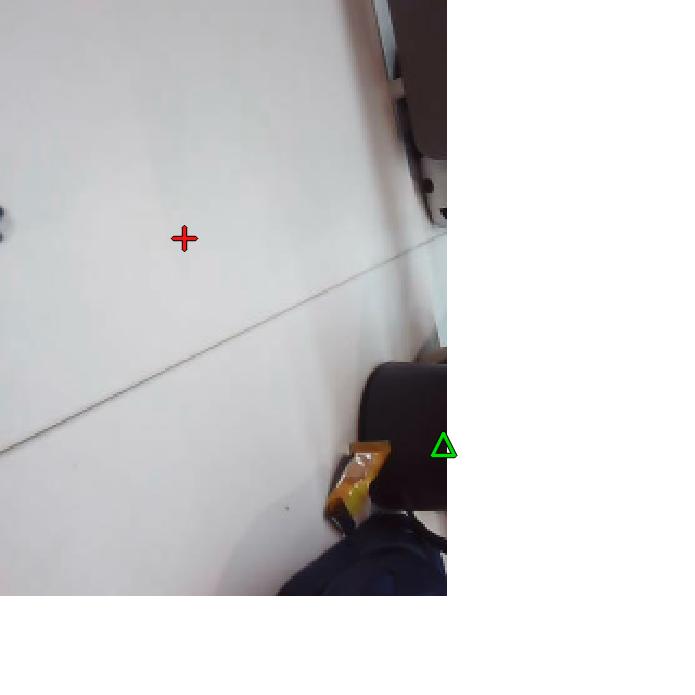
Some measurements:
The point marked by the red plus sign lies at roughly 365 millimeters from the camera.
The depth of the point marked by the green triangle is 494 millimeters.
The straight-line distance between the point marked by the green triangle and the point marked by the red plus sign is 299 millimeters.
